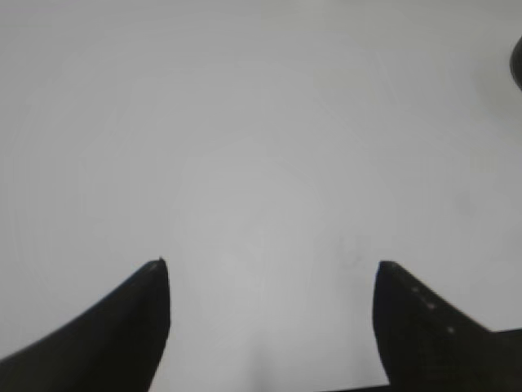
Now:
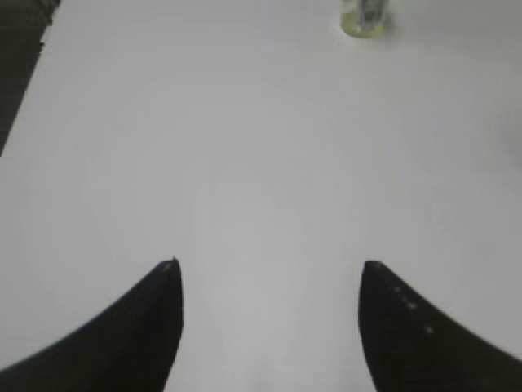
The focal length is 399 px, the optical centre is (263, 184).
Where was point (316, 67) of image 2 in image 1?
[285, 29]
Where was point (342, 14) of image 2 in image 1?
out of view
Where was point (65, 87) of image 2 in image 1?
[20, 74]
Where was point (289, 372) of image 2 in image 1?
[279, 349]
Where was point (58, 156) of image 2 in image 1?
[20, 149]
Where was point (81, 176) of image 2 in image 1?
[47, 168]
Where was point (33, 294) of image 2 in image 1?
[11, 296]
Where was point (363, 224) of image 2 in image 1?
[344, 193]
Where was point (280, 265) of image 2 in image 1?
[263, 243]
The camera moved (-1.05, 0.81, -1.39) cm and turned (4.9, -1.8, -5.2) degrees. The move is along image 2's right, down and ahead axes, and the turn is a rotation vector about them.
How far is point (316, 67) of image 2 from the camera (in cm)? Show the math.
Match in image 1: (285, 29)
Lens distortion: small
Corrected for the turn = (285, 29) rotated by (-4.9, 1.8, 5.2) degrees = (309, 70)
Parallax in x = 309 − 316 = -7 px, too small to triangulate
Depth by eye ≈ 46.4 cm
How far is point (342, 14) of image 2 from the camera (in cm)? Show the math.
Match in image 1: out of view, so can't triangulate
Depth by eye ≈ 50.3 cm
